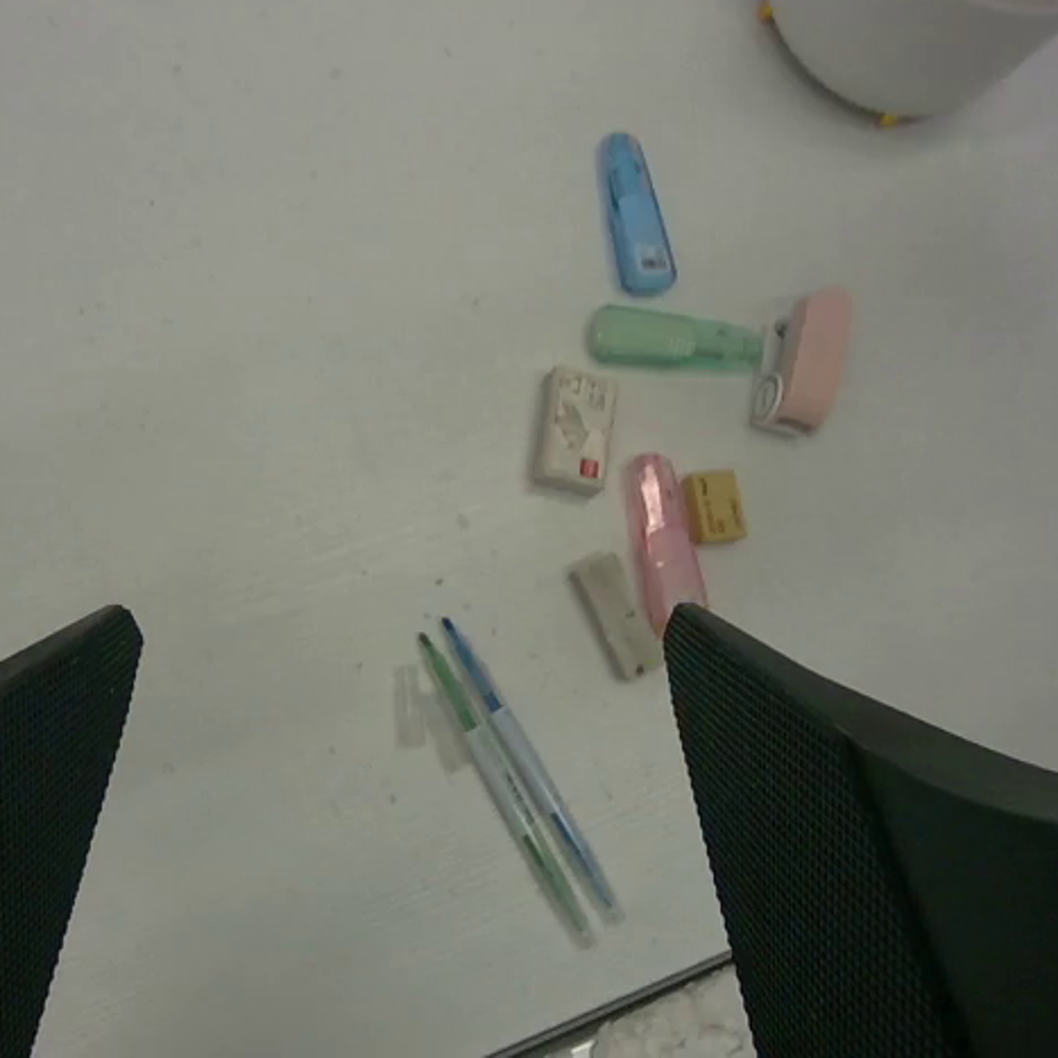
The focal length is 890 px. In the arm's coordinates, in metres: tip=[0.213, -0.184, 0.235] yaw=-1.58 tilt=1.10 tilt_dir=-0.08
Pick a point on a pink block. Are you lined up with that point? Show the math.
Pink block: pixel (809, 356)
Going straight down, the gripper lands at: (333, 716)
Error right in the image ≈ 0.209 m
Error up in the image ≈ 0.160 m
Image right, in the arm's axes = (cos(yaw), sin(yaw)) = (cos(-1.58), sin(-1.58)) = (-0.009, -1.000)
Image up, in the arm's axes = (-sin(yaw), cos(yaw)) = (1.000, -0.009)
Move = error right × image right + error up × image up = 0.209 × (-0.009, -1.000) + 0.160 × (1.000, -0.009) = (0.158, -0.210) m
New position = tip + move = (0.213, -0.184) + (0.158, -0.210) = (0.371, -0.394) m
Distance to move = √(0.158² + (-0.210)²) = 0.263 m
Lined up (within 0.02 m)? 0.263 ≥ 0.02, so no
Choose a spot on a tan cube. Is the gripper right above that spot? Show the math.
Tan cube: pixel (712, 506)
Going straight down, the gripper lands at: (333, 716)
Error right in the image ≈ 0.167 m
Error up in the image ≈ 0.095 m
Image right, in the arm's axes = (cos(yaw), sin(yaw)) = (cos(-1.58), sin(-1.58)) = (-0.009, -1.000)
Image up, in the arm's axes = (-sin(yaw), cos(yaw)) = (1.000, -0.009)
Move = error right × image right + error up × image up = 0.167 × (-0.009, -1.000) + 0.095 × (1.000, -0.009) = (0.093, -0.168) m
New position = tip + move = (0.213, -0.184) + (0.093, -0.168) = (0.306, -0.352) m
Distance to move = √(0.093² + (-0.168)²) = 0.192 m
Lined up (within 0.02 m)? 0.192 ≥ 0.02, so no
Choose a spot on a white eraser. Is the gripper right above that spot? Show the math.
White eraser: pixel (578, 429)
Going straight down, the gripper lands at: (333, 716)
Error right in the image ≈ 0.104 m
Error up in the image ≈ 0.125 m
Image right, in the arm's axes = (cos(yaw), sin(yaw)) = (cos(-1.58), sin(-1.58)) = (-0.009, -1.000)
Image up, in the arm's axes = (-sin(yaw), cos(yaw)) = (1.000, -0.009)
Move = error right × image right + error up × image up = 0.104 × (-0.009, -1.000) + 0.125 × (1.000, -0.009) = (0.124, -0.105) m
New position = tip + move = (0.213, -0.184) + (0.124, -0.105) = (0.337, -0.289) m
Distance to move = √(0.124² + (-0.105)²) = 0.162 m
Lined up (within 0.02 m)? 0.162 ≥ 0.02, so no
